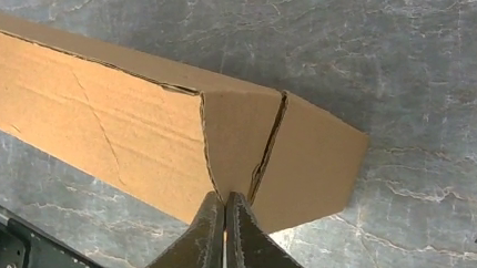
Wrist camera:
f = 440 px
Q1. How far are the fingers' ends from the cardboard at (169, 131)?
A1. Approximately 1.9 in.

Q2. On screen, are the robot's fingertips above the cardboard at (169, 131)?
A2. No.

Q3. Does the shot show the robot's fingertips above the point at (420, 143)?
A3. No.

